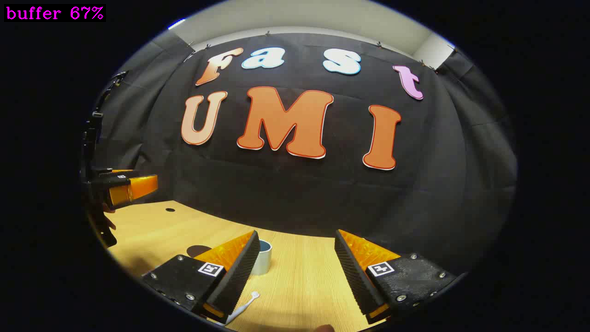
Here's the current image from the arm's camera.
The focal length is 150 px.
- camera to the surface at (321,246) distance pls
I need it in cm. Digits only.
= 59.1
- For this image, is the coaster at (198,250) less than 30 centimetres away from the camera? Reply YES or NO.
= NO
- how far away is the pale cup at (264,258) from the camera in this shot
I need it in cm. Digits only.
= 33.2
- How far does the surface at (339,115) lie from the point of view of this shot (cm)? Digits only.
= 56.6
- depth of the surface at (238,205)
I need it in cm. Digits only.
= 65.2
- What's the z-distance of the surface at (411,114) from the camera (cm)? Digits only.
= 55.4
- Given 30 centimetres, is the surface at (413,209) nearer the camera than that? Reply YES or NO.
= NO
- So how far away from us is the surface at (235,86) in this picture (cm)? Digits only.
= 57.0
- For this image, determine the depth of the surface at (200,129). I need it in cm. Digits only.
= 60.1
